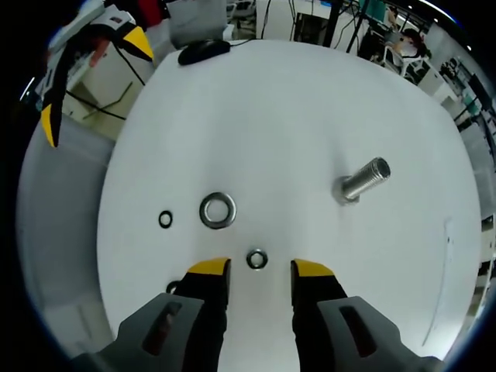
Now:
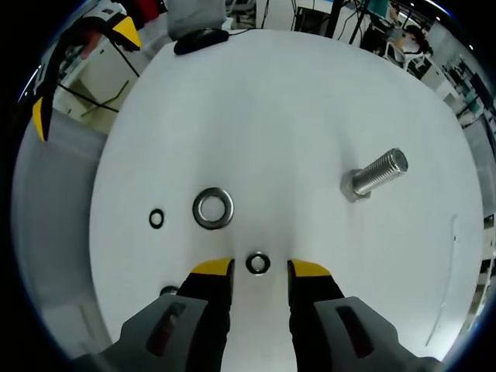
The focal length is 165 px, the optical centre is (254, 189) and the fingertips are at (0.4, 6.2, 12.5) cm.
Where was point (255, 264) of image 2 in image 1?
[254, 260]
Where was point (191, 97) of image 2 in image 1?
[196, 108]
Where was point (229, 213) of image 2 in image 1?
[232, 215]
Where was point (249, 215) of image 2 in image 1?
[249, 217]
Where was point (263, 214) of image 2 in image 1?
[261, 215]
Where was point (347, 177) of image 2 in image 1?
[338, 182]
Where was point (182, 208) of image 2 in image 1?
[189, 209]
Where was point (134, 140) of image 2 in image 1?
[142, 147]
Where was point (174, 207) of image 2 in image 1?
[182, 209]
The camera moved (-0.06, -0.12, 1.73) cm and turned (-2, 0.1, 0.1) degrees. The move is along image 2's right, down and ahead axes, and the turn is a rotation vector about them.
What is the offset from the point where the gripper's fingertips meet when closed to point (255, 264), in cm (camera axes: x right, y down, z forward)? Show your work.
In image 1: (254, 260)
Lens distortion: too large to triangulate
Depth by eye: about 12.0 cm
Right of the camera: about 0.1 cm
Down from the camera: about 5.9 cm
Offset = (right, down, depth) - fingertips = (0.1, 5.9, 12.0) - (0.4, 6.2, 12.5) = (-0.3, -0.3, -0.5) cm
Between the fingers? yes
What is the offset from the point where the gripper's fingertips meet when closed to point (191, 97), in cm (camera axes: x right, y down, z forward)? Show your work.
In image 1: (196, 108)
Lens distortion: too large to triangulate
Depth by eye: about 16.8 cm
Right of the camera: about -7.6 cm
Down from the camera: about -11.3 cm
Offset = (right, down, depth) - fingertips = (-7.6, -11.3, 16.8) - (0.4, 6.2, 12.5) = (-8.0, -17.5, 4.3) cm
Between the fingers? no
